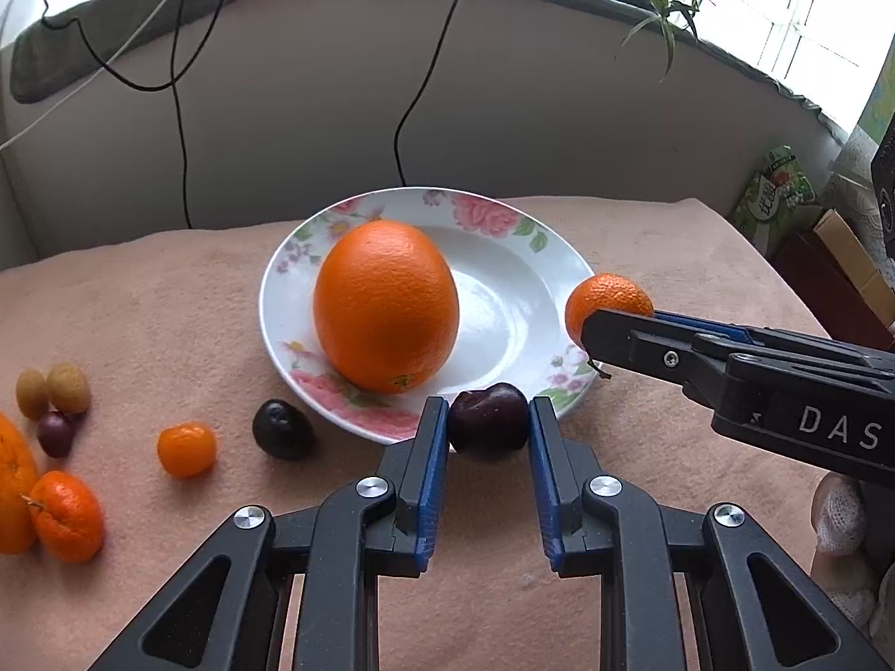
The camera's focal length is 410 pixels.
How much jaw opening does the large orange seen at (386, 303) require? 6.1 centimetres
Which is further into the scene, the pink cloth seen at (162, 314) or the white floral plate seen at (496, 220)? the white floral plate
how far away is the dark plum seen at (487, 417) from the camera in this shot 10.8 centimetres
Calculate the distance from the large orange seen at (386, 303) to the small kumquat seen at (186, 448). 10.6 centimetres
